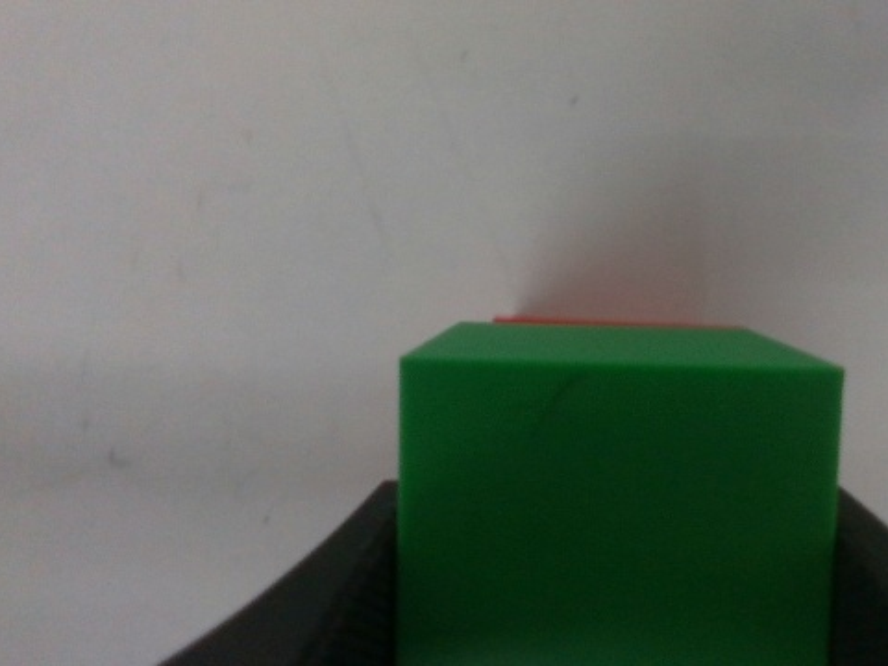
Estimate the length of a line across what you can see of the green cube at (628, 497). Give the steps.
Real span ≈ 5.3 cm
Endpoints: (400, 493), (835, 501)
Span in the image = √((835 − 400)² + (501 − 493)²) = 435 px
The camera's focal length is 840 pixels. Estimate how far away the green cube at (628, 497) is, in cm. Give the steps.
Depth = focal length × real span / span in the image = 840 × 5.3 / 435 = 10.2 cm
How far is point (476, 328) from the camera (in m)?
0.180
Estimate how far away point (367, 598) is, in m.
0.092
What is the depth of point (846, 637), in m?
0.098
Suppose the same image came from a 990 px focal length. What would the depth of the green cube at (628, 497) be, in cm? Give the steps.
Depth = focal length × real span / span in the image = 990 × 5.3 / 435 = 12.1 cm
